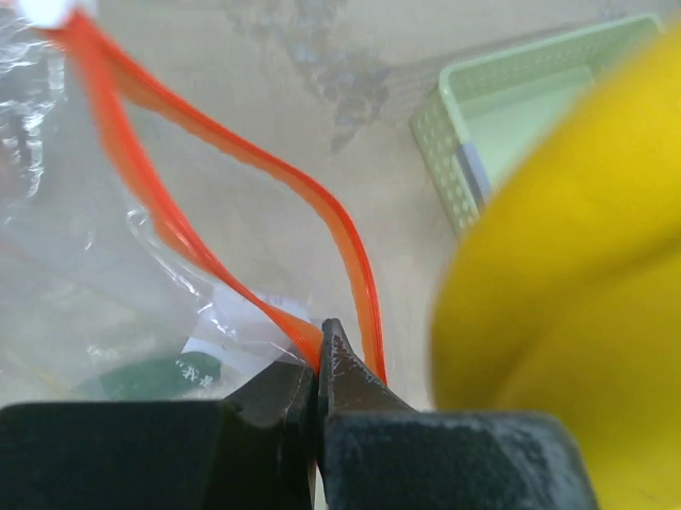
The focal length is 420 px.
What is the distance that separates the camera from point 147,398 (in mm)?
302

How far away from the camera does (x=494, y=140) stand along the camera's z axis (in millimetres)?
445

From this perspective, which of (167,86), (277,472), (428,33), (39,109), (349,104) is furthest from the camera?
(428,33)

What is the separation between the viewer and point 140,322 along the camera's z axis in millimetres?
307

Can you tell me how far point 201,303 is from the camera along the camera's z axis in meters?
0.320

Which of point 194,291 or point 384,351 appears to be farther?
point 384,351

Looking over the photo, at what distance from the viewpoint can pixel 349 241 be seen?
1.248 ft

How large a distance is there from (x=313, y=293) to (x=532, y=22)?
1.374 ft

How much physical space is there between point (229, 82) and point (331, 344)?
1.055 feet

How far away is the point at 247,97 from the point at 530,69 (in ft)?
0.951

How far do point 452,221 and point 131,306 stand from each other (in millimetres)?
297

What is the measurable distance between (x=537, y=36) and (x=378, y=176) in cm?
28.6

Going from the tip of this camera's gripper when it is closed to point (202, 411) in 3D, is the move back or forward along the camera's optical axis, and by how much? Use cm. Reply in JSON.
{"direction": "back", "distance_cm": 11.6}

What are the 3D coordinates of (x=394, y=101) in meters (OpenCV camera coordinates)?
(0.048, -0.158, 0.413)

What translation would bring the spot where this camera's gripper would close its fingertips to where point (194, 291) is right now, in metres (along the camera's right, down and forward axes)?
(-0.109, 0.001, 0.171)

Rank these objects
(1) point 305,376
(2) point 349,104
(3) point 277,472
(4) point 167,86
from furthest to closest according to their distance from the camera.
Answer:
(2) point 349,104, (4) point 167,86, (1) point 305,376, (3) point 277,472

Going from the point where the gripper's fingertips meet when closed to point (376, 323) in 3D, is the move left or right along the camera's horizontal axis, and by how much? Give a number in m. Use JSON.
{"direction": "right", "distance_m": 0.035}

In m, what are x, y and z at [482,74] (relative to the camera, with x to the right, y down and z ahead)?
(0.126, -0.170, 0.380)

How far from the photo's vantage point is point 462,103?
1.424ft

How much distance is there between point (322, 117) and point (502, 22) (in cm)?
26.0

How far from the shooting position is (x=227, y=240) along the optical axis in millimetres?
346

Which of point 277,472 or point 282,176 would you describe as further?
point 282,176

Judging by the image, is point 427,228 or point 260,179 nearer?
point 260,179

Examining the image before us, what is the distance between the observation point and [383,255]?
15.32 inches

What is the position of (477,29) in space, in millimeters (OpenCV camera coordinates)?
(147, -257, 459)

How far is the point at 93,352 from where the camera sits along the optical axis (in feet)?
0.970

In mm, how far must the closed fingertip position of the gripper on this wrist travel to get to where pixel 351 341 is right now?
228
